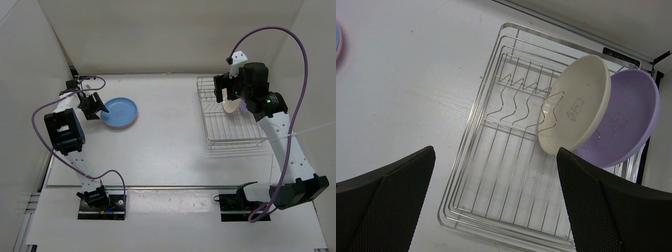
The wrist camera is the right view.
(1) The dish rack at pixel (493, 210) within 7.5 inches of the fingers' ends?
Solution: no
